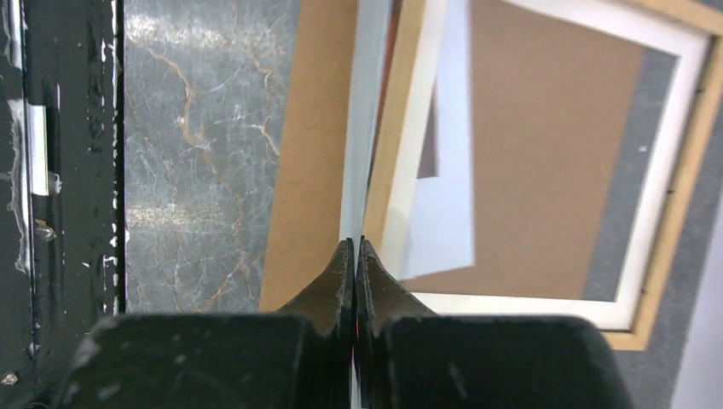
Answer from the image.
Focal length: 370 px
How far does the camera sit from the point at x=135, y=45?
~11.5 inches
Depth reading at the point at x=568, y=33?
~15.1 inches
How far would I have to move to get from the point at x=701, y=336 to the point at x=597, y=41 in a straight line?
~17.6 inches
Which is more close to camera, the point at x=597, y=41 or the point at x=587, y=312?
the point at x=597, y=41
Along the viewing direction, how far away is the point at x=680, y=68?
~16.9 inches
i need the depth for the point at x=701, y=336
~20.5 inches
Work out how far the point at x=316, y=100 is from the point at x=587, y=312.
~16.3 inches
